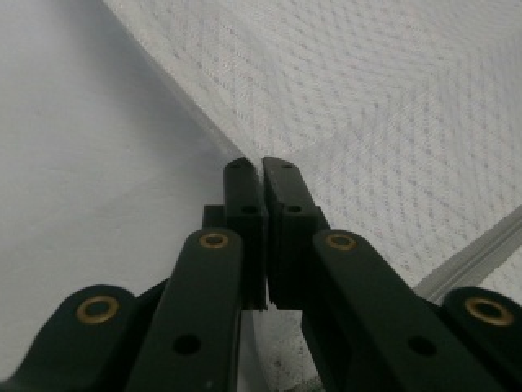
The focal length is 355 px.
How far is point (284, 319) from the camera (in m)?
0.094
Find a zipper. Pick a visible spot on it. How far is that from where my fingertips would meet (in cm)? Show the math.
Where the fingertips would meet: pixel (249, 180), depth: about 10.8 cm
Zipper: pixel (500, 237), depth: about 13.1 cm
Ahead = object depth - fingertip depth = 13.1 - 10.8 = 2.3 cm
Right of the fingertips: about 9.4 cm
Down from the fingertips: about 2.0 cm
Straight-line distance = sqrt(ahead^2 + right^2 + down^2) = sqrt(2.3^2 + 9.4^2 + 2.0^2) = 9.9 cm
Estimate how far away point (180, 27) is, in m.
0.129
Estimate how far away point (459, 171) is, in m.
0.140
